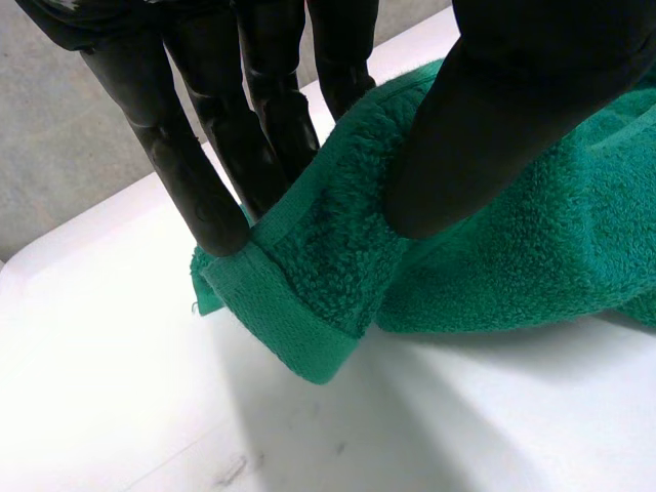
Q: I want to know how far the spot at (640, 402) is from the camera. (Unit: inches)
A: Approximately 5.8 in
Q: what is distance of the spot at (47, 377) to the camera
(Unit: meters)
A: Approximately 0.314 m
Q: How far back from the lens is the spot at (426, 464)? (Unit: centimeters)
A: Approximately 15.7 cm
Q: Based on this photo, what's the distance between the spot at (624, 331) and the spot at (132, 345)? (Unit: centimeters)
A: Approximately 30.3 cm
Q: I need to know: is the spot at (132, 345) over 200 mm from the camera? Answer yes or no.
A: Yes
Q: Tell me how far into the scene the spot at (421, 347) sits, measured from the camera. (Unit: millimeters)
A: Approximately 198 mm
